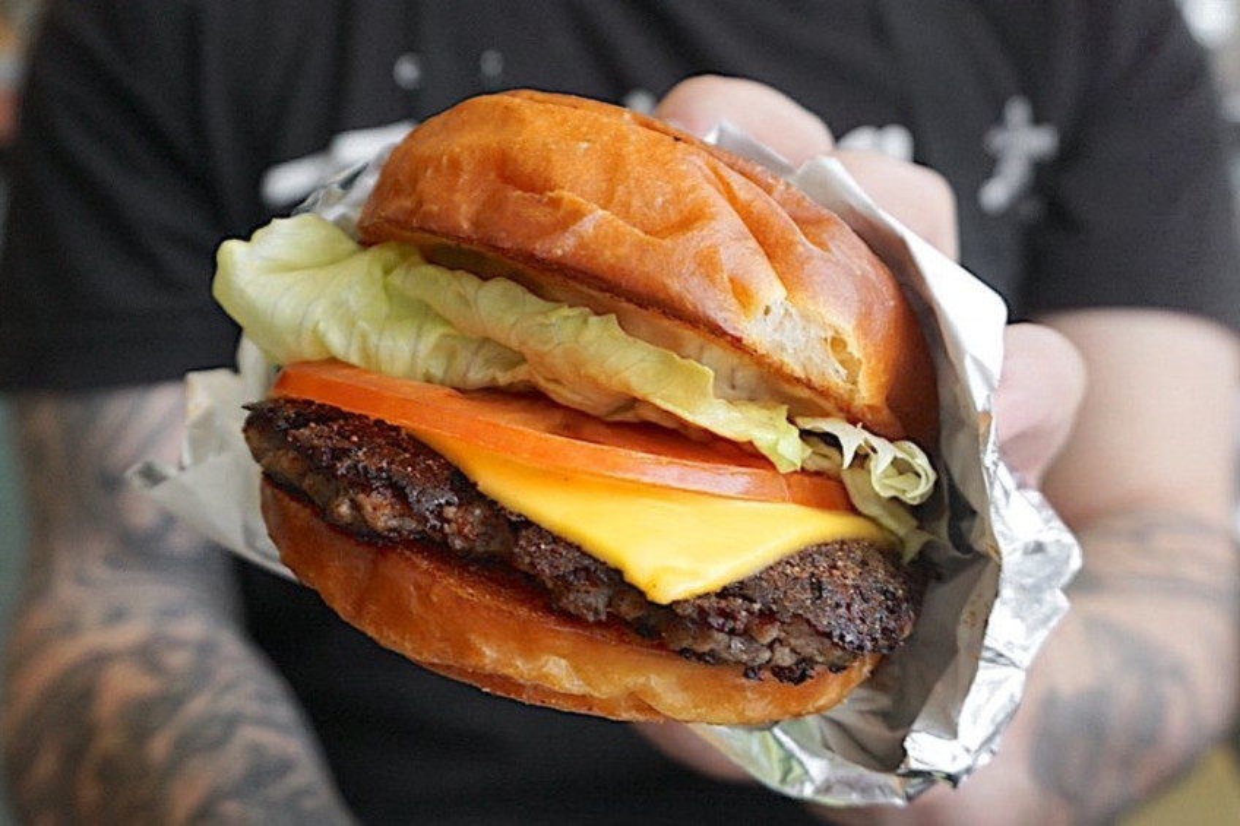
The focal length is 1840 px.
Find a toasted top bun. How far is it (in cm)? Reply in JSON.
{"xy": [666, 249], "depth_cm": 29.6}
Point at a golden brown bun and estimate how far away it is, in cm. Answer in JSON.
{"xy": [521, 635], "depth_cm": 30.6}
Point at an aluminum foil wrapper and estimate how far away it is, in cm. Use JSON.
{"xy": [967, 522], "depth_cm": 33.8}
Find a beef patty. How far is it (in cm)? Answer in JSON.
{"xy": [573, 581], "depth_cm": 30.1}
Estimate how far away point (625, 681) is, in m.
0.309
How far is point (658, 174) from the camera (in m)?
0.304
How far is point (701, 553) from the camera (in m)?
0.295
